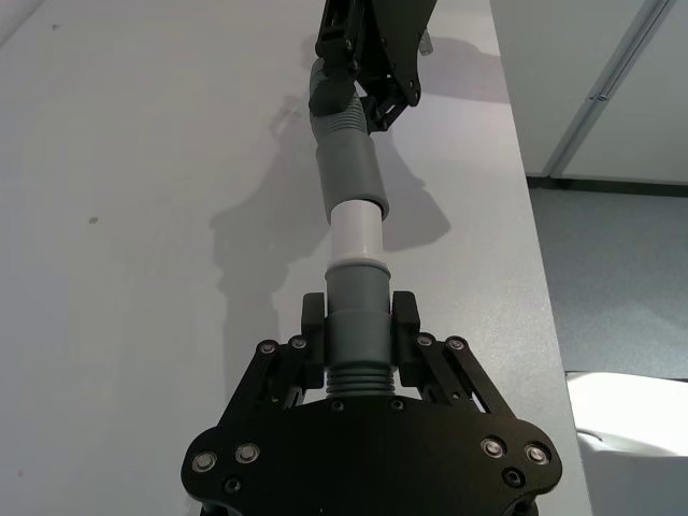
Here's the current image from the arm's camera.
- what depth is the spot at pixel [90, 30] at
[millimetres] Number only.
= 378
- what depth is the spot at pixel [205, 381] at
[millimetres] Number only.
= 227
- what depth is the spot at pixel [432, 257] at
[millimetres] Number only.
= 282
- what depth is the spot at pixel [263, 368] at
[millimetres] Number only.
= 144
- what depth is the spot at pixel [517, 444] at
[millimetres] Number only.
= 110
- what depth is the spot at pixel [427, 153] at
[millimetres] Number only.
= 331
